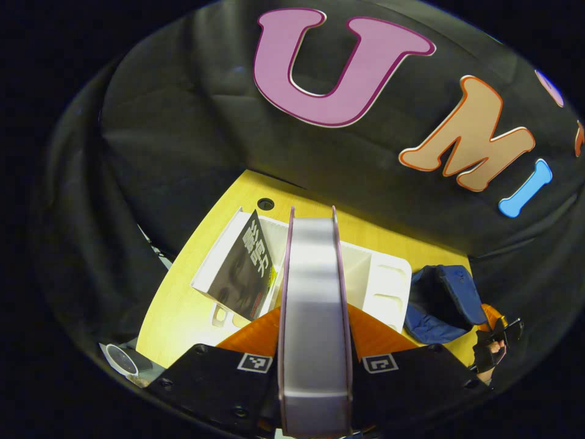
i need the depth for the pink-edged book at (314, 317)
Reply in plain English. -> By my estimate, the pink-edged book at (314, 317) is 98 millimetres from the camera.
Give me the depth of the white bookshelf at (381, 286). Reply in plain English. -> The white bookshelf at (381, 286) appears at a camera distance of 326 millimetres.
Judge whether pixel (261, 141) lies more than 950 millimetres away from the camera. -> No
